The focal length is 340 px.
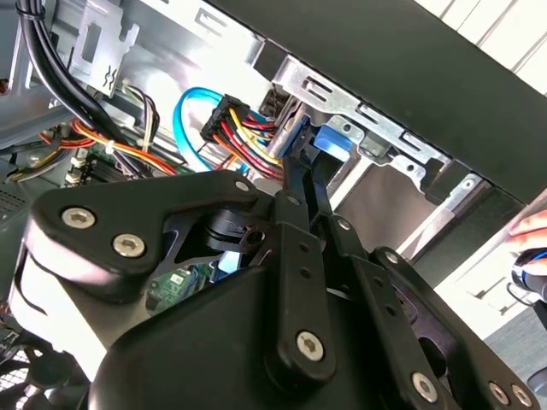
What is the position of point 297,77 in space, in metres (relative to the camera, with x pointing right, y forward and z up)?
(0.010, 0.131, 0.049)

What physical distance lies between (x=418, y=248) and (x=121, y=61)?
0.750ft

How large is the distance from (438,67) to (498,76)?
0.072ft

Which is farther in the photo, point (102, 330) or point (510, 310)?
point (510, 310)

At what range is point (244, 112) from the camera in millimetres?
166

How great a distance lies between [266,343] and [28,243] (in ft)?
0.175

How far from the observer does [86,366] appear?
0.066m

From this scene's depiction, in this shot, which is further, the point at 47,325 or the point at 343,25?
the point at 343,25

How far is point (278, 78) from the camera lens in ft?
0.434

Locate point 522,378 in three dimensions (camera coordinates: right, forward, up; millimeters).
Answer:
(1257, 1684, -885)

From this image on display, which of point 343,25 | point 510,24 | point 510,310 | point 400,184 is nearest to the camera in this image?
point 343,25

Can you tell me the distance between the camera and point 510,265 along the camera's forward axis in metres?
0.363

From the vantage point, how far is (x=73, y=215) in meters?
0.072

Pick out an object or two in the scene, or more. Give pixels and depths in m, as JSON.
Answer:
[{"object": "blue carrier", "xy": [329, 142], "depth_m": 0.149}]

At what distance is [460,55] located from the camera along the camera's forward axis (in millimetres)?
119

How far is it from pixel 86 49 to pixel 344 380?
264 millimetres

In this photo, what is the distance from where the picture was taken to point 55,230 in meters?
0.067

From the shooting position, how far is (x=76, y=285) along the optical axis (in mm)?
68
